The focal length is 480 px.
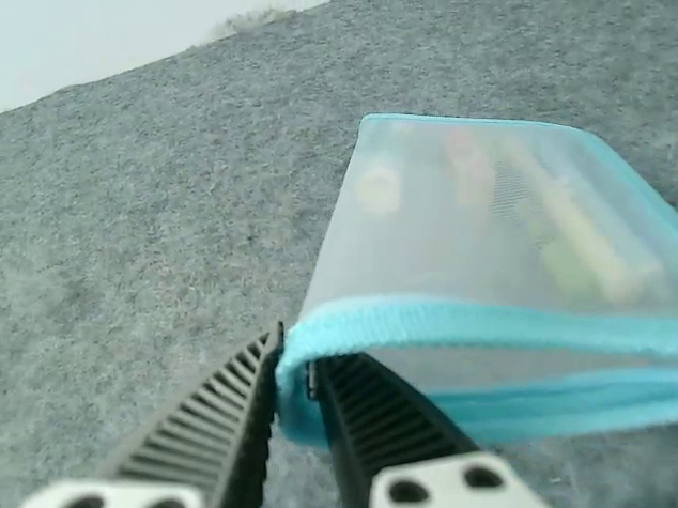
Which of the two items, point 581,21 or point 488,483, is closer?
point 488,483

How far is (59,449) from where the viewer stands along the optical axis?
0.648ft

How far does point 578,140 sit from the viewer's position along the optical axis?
222 mm

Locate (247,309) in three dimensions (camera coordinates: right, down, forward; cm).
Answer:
(-4.1, 2.5, 21.8)

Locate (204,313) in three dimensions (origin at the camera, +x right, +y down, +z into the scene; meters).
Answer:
(-0.061, 0.027, 0.220)

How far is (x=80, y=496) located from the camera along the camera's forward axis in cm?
7.0

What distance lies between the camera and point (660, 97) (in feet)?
0.79

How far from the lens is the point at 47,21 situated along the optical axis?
312mm

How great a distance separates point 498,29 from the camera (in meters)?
0.29

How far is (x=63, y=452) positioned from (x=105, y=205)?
13.1 cm

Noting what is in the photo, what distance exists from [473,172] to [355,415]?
147 mm

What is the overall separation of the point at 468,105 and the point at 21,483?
0.898 feet

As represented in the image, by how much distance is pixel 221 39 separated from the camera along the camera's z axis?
346 mm

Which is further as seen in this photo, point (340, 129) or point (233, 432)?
point (340, 129)

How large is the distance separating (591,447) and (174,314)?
17.6 cm

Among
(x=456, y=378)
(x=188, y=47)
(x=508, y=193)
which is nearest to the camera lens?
(x=456, y=378)

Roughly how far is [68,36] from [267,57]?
0.436ft

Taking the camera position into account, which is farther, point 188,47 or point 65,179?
point 188,47

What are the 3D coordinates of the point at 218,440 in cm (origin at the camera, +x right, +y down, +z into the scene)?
(-2.1, 3.3, 8.5)

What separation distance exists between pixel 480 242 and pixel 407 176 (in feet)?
0.16

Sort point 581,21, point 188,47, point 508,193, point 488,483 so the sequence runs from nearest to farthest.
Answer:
point 488,483, point 508,193, point 581,21, point 188,47

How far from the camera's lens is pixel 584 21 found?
28.2 centimetres

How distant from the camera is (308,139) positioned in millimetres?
272
